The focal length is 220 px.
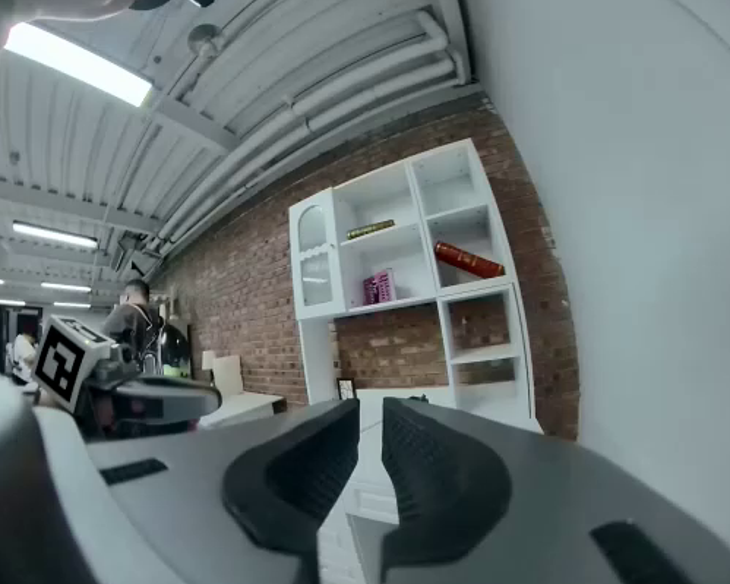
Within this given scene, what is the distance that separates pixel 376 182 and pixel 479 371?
42.41 inches

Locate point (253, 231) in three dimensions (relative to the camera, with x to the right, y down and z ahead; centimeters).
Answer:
(-98.9, -53.4, 183.2)

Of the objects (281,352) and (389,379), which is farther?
(281,352)

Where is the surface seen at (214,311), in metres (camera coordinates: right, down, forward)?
(-1.555, 0.192, 2.046)

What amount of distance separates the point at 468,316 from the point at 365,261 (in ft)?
2.074

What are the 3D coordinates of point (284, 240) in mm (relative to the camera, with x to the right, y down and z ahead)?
(-619, -394, 1635)

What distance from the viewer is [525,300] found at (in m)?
0.920

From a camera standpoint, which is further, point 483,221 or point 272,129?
point 272,129

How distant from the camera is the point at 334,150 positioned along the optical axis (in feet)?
4.962

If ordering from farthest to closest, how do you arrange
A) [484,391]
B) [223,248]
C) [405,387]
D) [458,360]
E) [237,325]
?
[223,248] → [237,325] → [405,387] → [484,391] → [458,360]

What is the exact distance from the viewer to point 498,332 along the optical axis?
0.964 meters

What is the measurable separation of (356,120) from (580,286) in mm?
1593

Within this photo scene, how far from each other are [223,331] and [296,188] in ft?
4.909

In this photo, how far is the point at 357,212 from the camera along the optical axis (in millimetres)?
1286

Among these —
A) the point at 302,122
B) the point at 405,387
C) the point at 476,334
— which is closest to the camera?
the point at 476,334

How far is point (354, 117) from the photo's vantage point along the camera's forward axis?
1.273 m

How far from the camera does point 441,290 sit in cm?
81.7

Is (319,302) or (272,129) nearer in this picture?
(319,302)

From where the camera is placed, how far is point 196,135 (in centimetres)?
124.2

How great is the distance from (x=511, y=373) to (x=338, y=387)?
93.0cm

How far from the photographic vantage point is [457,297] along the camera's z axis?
79.1 centimetres

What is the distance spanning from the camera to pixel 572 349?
798 mm

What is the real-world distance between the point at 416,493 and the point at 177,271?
3690 millimetres
